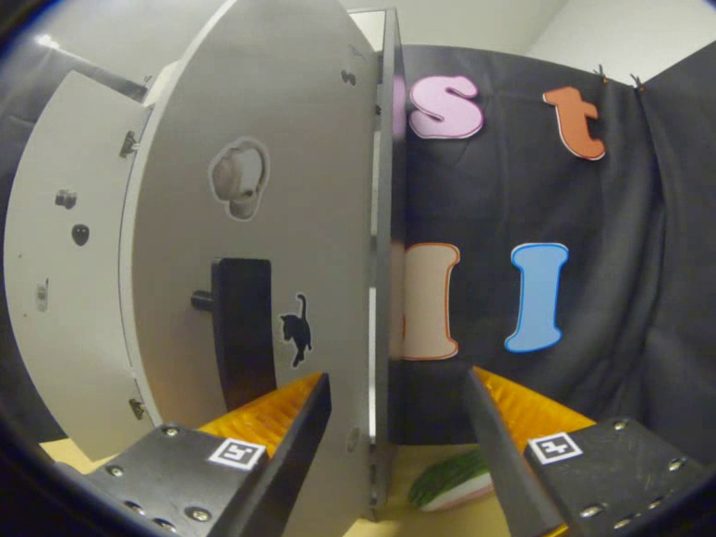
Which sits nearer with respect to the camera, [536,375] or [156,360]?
[156,360]

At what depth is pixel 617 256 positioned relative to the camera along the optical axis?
1.827 feet

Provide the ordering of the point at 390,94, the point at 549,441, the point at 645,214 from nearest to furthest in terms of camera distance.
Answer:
1. the point at 549,441
2. the point at 390,94
3. the point at 645,214

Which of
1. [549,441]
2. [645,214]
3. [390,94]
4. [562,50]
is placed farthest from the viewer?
[562,50]

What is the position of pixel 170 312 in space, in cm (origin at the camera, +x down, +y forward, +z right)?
(2.4, 11.5, -8.7)

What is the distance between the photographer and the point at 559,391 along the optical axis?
60.9cm

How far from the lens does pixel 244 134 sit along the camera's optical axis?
15.3cm

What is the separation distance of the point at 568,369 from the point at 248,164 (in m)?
0.853

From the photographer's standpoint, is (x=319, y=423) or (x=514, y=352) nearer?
(x=319, y=423)

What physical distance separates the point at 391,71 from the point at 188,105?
0.994ft

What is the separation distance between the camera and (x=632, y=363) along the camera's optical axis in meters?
0.546

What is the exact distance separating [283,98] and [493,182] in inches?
23.18

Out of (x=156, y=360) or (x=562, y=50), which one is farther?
(x=562, y=50)

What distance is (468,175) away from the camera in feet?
2.068

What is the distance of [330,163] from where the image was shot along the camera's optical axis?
237 millimetres

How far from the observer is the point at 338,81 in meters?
0.241

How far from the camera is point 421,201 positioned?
652 mm

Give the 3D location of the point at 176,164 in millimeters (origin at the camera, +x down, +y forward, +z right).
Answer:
(-55, 116, -90)

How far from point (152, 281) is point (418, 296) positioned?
0.603m

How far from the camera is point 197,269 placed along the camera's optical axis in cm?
13.1

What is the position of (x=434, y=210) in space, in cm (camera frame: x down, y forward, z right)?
(-15.1, 64.8, 17.4)

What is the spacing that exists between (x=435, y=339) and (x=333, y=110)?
593 millimetres

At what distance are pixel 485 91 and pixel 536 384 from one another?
909 mm
